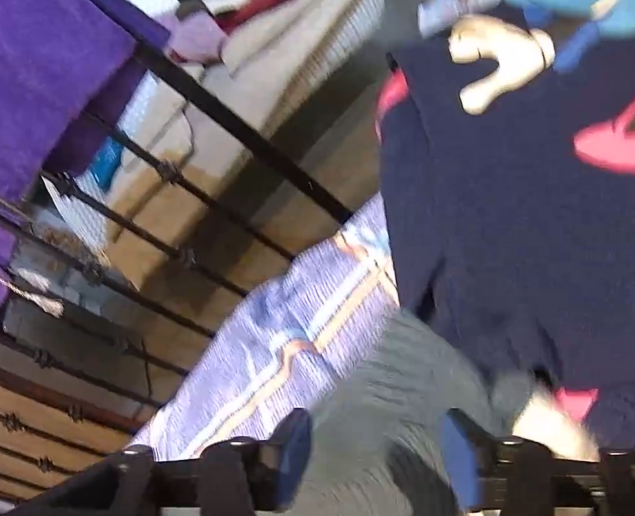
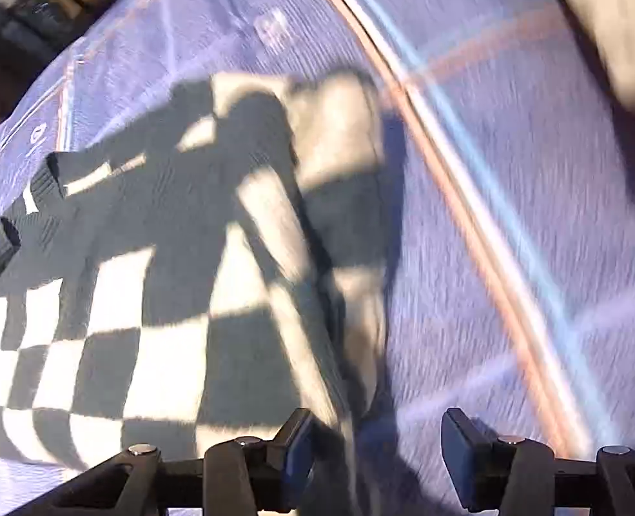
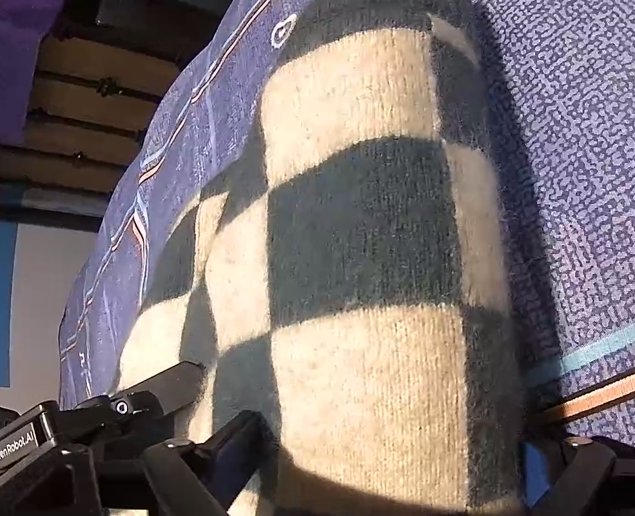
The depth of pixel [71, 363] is 76.5 cm.
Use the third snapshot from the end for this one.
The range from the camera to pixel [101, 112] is 64.3 cm.
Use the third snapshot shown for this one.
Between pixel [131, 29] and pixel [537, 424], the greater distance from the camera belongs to pixel [131, 29].
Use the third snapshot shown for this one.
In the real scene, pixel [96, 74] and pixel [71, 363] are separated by 55.3 cm, point to point.
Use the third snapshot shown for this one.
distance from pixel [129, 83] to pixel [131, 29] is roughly 11.3 cm
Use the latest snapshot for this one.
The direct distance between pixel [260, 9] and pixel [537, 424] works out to 34.7 cm.
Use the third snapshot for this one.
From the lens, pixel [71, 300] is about 81.4 cm away.
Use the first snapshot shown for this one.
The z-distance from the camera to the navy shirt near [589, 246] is 16.4 cm.
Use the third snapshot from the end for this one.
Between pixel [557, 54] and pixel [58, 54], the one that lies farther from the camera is pixel [58, 54].
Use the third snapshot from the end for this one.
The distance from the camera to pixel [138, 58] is 60.5 cm.
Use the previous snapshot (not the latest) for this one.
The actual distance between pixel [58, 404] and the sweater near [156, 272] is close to 12.6 cm.
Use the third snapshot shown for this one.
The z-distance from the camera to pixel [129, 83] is 88.9 cm.
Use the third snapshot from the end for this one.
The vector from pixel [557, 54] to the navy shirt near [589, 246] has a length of 11.1 cm.
